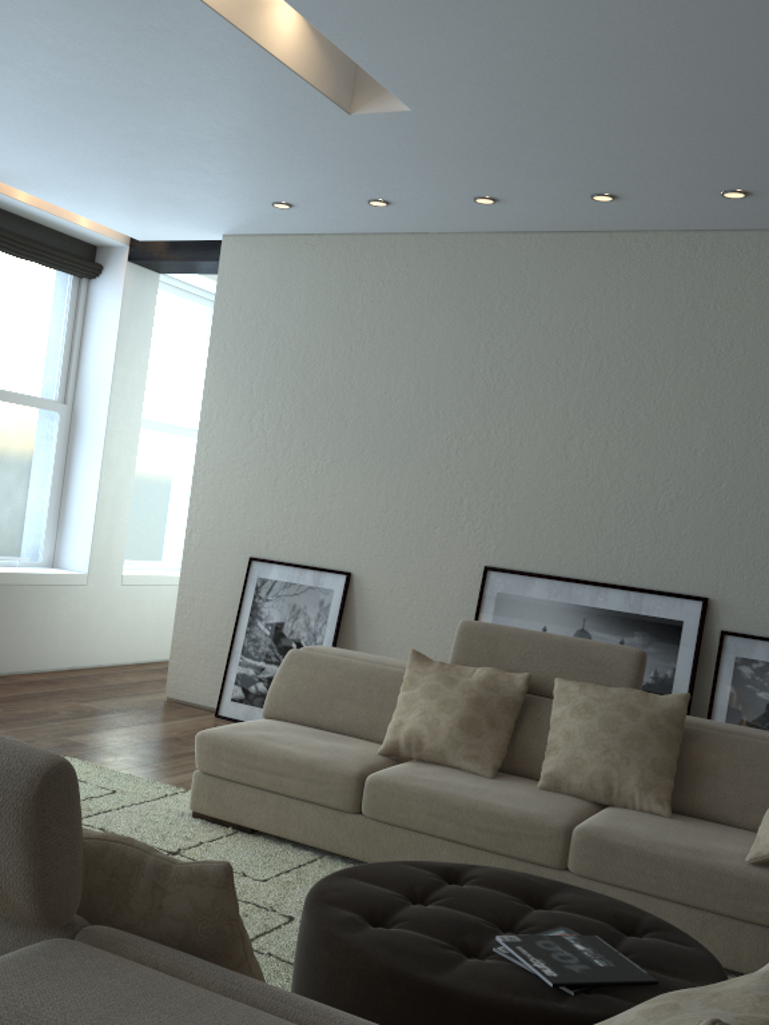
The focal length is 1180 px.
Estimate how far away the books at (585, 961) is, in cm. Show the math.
Edges: (495, 937), (655, 981)
True size ~ 38.2 cm
Apparent size = sqrt((655 - 495)**2 + (981 - 937)**2) = 166 px
Depth = focal length * true size / apparent size = 1180 * 38.2 / 166 = 271.5 cm
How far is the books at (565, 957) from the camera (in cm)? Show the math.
Edges: (494, 945), (656, 980)
True size ~ 38.5 cm
Apparent size = sqrt((656 - 494)**2 + (980 - 945)**2) = 166 px
Depth = focal length * true size / apparent size = 1180 * 38.5 / 166 = 273.7 cm
